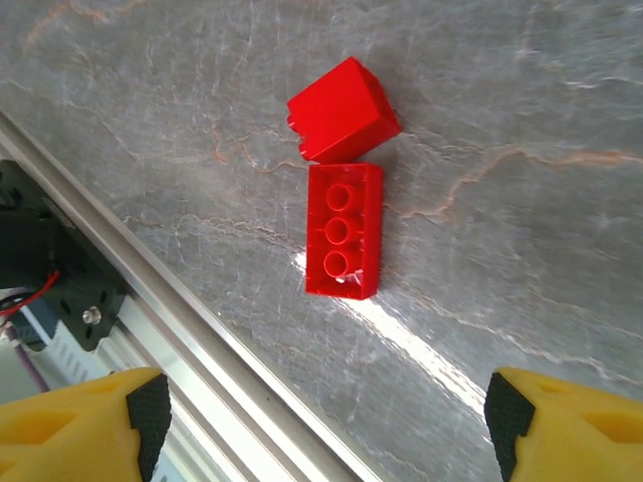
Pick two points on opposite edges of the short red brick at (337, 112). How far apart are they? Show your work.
Real size ~ 4.1 cm
Edge pixels: (317, 80), (362, 154)
Size in the image = sqrt((362 - 317)**2 + (154 - 80)**2) = 87 px
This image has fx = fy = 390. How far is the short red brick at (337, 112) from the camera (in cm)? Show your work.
Distance from the camera = focal length * real size / size in the image = 390 * 4.1 / 87 = 18.4 cm
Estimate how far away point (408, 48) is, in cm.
19.1
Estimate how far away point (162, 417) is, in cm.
9.0
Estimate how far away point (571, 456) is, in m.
0.06
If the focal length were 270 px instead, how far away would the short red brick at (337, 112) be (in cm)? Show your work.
Distance from the camera = focal length * real size / size in the image = 270 * 4.1 / 87 = 12.7 cm
